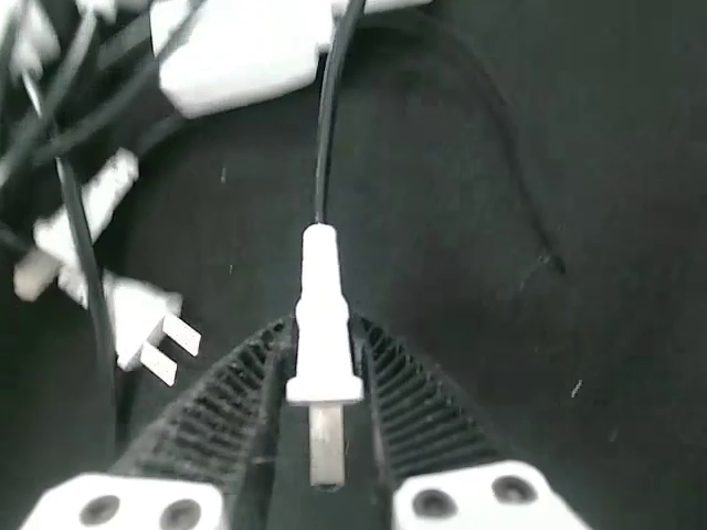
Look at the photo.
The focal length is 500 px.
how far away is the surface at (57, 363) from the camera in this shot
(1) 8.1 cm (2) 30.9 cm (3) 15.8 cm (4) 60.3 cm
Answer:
3
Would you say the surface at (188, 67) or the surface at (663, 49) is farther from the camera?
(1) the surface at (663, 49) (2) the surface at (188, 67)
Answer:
1
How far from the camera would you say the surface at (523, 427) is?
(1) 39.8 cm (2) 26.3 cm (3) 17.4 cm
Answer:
3
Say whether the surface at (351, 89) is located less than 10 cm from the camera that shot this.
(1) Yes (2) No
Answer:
2
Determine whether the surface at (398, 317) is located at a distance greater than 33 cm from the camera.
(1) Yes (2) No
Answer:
2
